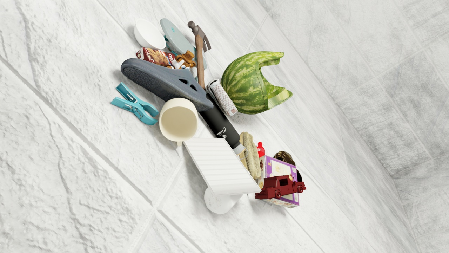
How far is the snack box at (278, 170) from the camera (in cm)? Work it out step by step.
Edges: (278, 159), (278, 205)
True size across the line of sight ~ 15.2 cm
Size in the image = 205 - 159 = 46 px
Focal length ~ 320 px
Distance from the camera = focal length * true size / size in the image = 320 * 15.2 / 46 = 105.7 cm
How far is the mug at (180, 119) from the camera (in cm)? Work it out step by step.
Edges: (178, 97), (178, 146)
True size across the line of sight ~ 12.5 cm
Size in the image = 146 - 97 = 49 px
Distance from the camera = focal length * true size / size in the image = 320 * 12.5 / 49 = 81.6 cm
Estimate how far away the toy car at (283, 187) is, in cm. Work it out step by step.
Edges: (255, 193), (306, 188)
True size across the line of sight ~ 15.6 cm
Size in the image = sqrt((306 - 255)**2 + (193 - 188)**2) = 51 px
Distance from the camera = focal length * true size / size in the image = 320 * 15.6 / 51 = 97.9 cm
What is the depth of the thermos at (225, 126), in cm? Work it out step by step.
Edges: (206, 95), (248, 154)
True size across the line of sight ~ 22.7 cm
Size in the image = sqrt((248 - 206)**2 + (154 - 95)**2) = 72 px
Distance from the camera = focal length * true size / size in the image = 320 * 22.7 / 72 = 100.9 cm
